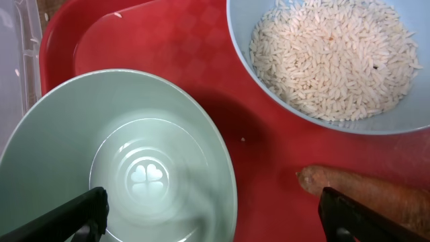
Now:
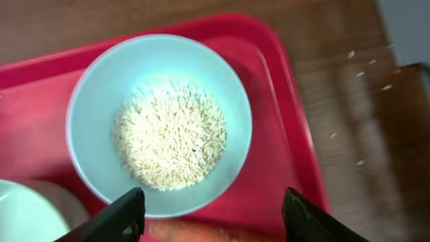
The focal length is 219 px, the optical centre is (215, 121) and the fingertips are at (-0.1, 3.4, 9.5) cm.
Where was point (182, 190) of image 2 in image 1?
[361, 120]
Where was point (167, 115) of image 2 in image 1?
[330, 23]
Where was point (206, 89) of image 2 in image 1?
out of view
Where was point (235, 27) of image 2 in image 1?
out of view
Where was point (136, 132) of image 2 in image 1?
[287, 45]
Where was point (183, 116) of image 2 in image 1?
[353, 24]
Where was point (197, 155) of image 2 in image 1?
[381, 73]
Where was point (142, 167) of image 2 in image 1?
[298, 88]
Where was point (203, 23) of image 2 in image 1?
out of view
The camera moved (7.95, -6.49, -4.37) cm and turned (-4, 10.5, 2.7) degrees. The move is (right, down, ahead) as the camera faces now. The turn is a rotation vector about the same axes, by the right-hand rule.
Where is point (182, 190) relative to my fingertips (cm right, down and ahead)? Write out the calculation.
Same point in image 1: (361, 120)
Lens distortion: small
Without the rotation = (361, 120) rotated by (4, -10.5, -2.7) degrees = (309, 100)
Parallax in x = 309 - 182 = 127 px
Pixels from centre = 309 - 215 = 94 px
Depth = (focal length * move right - pixels from centre * move ahead) / parallax = (219 * 7.95 - 94 * (-4.37)) / 127 = (1741.05 - (-410.78)) / 127 = 2151.83 / 127 = 16.9 cm
Right of the camera = (x - centre x) * depth / focal length = (182 - 215) * 16.9 / 219 = -2.5 cm
Down from the camera = (y - centre y) * depth / focal length = (190 - 121) * 16.9 / 219 = 5.3 cm
Offset = (right, down, depth) - fingertips = (-2.5, 5.3, 16.9) - (-0.1, 3.4, 9.5) = (-2.4, 1.9, 7.4) cm
Between the fingers? no
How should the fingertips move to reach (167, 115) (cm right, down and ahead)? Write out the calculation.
Same point in image 1: (330, 23)
Lens distortion: small
Without the rotation = (330, 23) rotated by (4, -10.5, -2.7) degrees = (281, 8)
Parallax in x = 281 - 167 = 114 px
Pixels from centre = 281 - 215 = 66 px
Depth = (focal length * move right - pixels from centre * move ahead) / parallax = (219 * 7.95 - 66 * (-4.37)) / 114 = (1741.05 - (-288.42)) / 114 = 2029.47 / 114 = 17.8 cm
Right of the camera = (x - centre x) * depth / focal length = (167 - 215) * 17.8 / 219 = -3.9 cm
Down from the camera = (y - centre y) * depth / focal length = (115 - 121) * 17.8 / 219 = -0.5 cm
Offset = (right, down, depth) - fingertips = (-3.9, -0.5, 17.8) - (-0.1, 3.4, 9.5) = (-3.8, -3.9, 8.3) cm
Between the fingers? no
